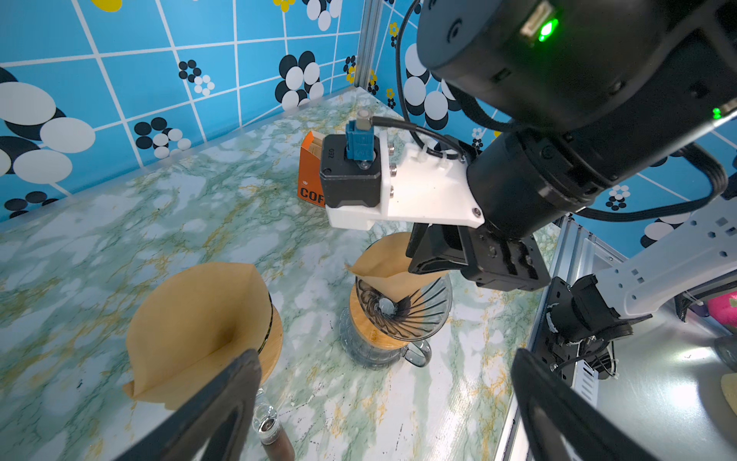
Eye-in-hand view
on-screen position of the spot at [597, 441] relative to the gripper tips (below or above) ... Below
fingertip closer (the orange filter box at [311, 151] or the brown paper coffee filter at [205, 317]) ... The brown paper coffee filter
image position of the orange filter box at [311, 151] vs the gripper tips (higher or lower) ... Higher
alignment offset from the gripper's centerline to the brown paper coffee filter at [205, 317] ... 6.3 inches to the left and 3.8 inches down
